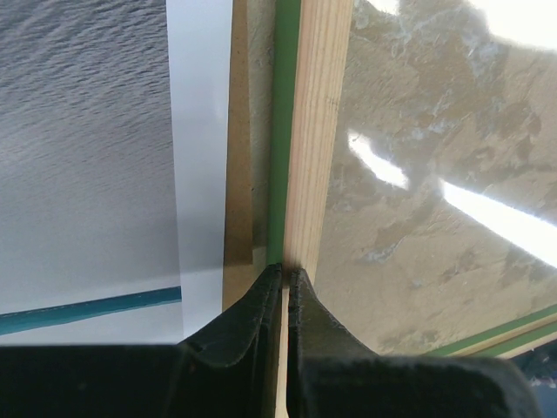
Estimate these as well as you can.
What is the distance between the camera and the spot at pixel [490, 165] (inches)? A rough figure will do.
Approx. 7 in
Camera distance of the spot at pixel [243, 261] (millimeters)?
Approx. 157 mm
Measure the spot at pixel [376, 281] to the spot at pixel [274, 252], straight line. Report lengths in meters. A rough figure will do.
Approx. 0.08 m
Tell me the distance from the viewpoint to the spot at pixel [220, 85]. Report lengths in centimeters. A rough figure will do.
Approx. 11 cm
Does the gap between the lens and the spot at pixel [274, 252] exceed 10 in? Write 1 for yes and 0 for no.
0
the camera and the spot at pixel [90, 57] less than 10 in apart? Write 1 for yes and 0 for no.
1
